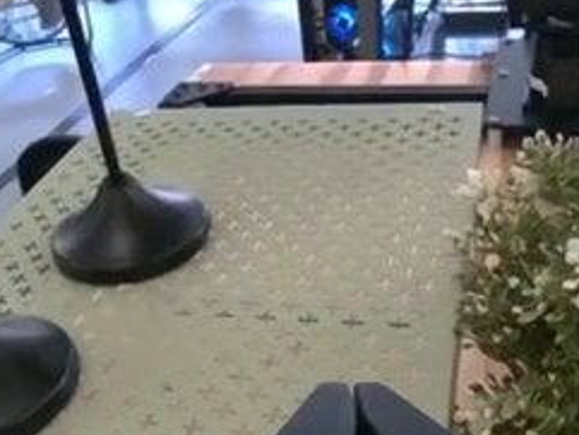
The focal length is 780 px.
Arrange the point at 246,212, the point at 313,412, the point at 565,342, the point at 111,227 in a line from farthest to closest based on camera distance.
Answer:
1. the point at 246,212
2. the point at 111,227
3. the point at 565,342
4. the point at 313,412

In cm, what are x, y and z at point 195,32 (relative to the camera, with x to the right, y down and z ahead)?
(-47.1, -91.4, 398.1)

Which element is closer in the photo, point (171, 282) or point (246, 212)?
point (171, 282)

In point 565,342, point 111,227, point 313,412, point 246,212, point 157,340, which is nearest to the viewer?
point 313,412

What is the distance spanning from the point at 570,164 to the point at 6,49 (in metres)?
4.406

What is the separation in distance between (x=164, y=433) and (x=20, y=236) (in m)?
0.166

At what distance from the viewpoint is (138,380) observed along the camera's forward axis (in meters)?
0.274

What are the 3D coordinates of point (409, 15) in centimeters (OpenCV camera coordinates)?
(38.4, -64.2, 256.9)

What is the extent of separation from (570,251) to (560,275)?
0.79 inches

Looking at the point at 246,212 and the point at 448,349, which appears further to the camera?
the point at 246,212

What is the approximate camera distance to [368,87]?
799 millimetres

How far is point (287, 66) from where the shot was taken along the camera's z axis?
2.981 feet

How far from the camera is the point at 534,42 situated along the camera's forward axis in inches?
26.51

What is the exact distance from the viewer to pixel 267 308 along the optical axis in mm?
305

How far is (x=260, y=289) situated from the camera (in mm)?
317

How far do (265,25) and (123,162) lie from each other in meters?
3.611

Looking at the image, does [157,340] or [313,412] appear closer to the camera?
[313,412]

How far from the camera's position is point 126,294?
324mm

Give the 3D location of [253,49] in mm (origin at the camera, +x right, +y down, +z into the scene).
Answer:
(-167, -755, 3620)

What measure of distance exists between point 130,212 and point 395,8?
229.4cm

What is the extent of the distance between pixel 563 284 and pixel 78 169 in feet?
0.976

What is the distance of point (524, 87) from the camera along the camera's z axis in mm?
702

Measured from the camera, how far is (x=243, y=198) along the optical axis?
38.9 centimetres
